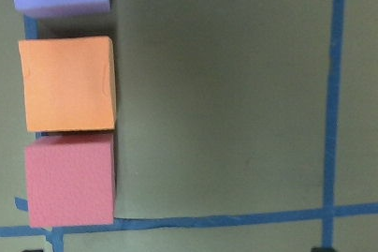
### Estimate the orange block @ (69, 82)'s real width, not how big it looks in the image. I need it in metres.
~0.062 metres

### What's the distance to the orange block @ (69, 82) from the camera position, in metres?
~0.298 metres

